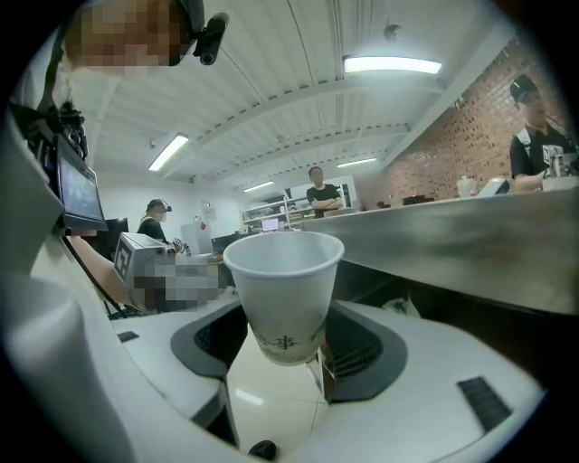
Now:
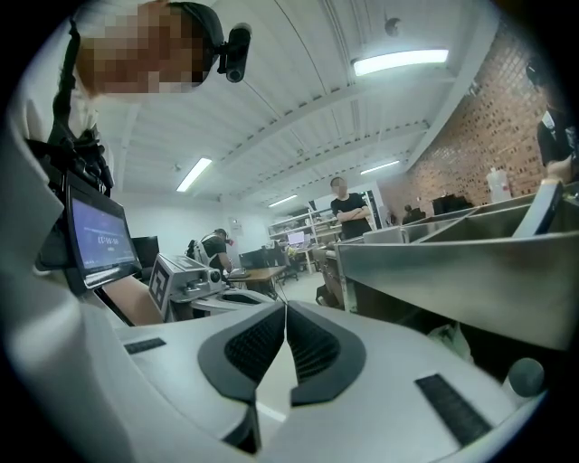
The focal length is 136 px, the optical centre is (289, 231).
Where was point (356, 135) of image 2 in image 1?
[338, 128]
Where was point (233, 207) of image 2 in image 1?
[207, 190]
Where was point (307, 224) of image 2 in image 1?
[281, 212]
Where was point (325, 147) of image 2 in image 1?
[305, 137]
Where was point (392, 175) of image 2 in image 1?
[367, 172]
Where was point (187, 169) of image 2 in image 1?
[162, 147]
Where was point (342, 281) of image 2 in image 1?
moved
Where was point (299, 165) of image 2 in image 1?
[278, 151]
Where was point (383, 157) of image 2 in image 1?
[361, 153]
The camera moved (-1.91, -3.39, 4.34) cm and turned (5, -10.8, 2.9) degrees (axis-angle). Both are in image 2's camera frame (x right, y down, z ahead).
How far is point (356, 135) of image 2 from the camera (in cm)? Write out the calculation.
Match in image 1: (338, 128)
Lens distortion: too large to triangulate
Estimated depth ≈ 210.2 cm
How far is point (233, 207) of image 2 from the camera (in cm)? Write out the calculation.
Match in image 1: (207, 190)
Lens distortion: too large to triangulate
Estimated depth ≈ 394.5 cm
